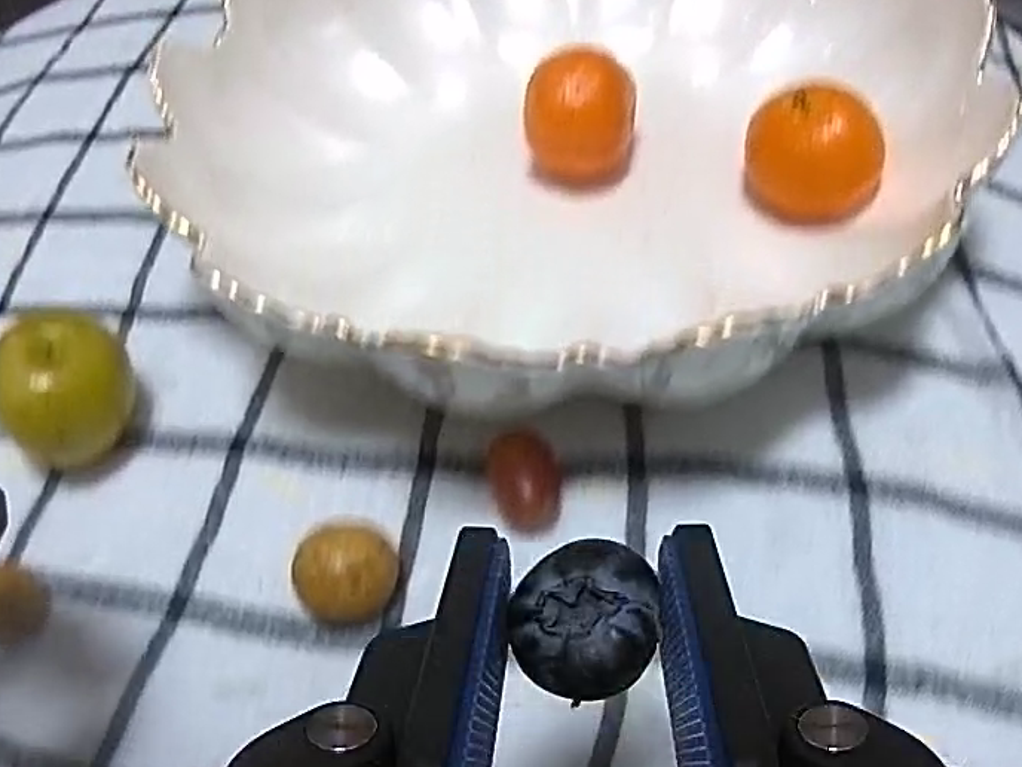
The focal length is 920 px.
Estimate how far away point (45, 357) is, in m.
0.232
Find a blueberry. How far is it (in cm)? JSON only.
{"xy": [581, 620], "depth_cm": 10.5}
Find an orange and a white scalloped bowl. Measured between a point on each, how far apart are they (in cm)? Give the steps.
Orange: at (811, 150), depth: about 27.7 cm
White scalloped bowl: at (342, 177), depth: about 32.7 cm
Gap across the image: about 16.0 cm
Depth gap = 32.7 - 27.7 = 5.0 cm
Total distance = sqrt(gap across the image^2 + depth gap^2) = sqrt(16.0^2 + 5.0^2) = 16.8 cm
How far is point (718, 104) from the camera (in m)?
0.345
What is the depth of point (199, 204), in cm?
26.1
